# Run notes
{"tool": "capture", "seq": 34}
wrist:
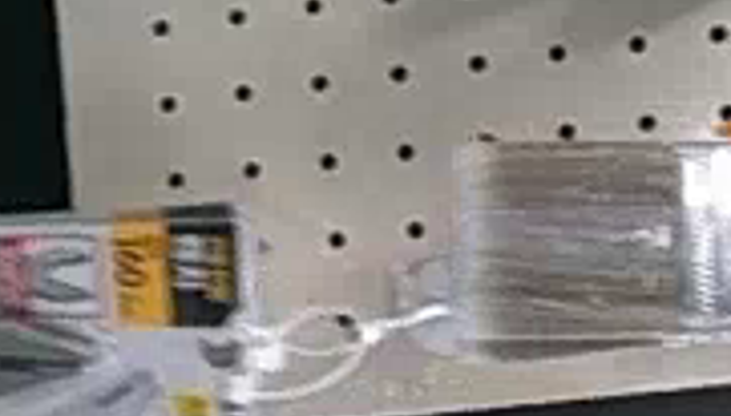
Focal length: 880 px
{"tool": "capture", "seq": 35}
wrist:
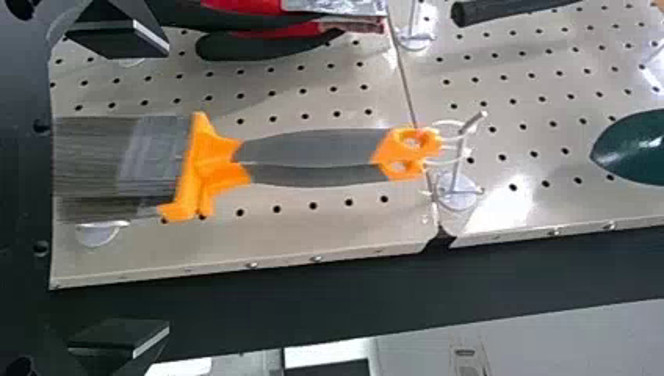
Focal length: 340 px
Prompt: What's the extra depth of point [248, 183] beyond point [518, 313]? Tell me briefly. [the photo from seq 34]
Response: Roughly 111 millimetres.

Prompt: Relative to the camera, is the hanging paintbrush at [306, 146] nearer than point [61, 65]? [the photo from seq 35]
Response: Yep.

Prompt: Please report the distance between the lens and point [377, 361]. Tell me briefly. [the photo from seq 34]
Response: 320 millimetres or so.

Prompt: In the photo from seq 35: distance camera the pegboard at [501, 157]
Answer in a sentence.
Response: It's about 300 millimetres away.

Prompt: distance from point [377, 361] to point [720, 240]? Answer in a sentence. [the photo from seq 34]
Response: It's about 143 millimetres.

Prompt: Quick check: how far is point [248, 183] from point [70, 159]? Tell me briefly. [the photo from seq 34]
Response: Just about 70 millimetres.

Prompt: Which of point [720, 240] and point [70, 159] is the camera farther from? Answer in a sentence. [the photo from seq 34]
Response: It's point [70, 159].

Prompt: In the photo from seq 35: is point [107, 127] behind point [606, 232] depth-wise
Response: Nope.

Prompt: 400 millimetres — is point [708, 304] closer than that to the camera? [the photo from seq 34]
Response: Yep.

